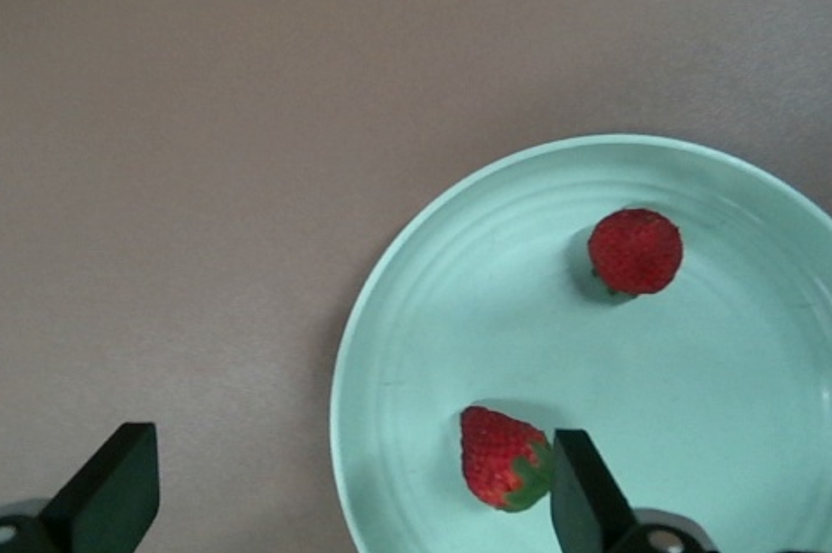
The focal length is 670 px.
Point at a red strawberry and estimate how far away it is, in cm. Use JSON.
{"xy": [505, 451], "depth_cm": 22.3}
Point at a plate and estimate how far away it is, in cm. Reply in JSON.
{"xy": [751, 400], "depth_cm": 24.2}
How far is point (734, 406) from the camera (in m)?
0.243
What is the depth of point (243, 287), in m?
0.266
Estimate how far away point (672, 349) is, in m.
0.246
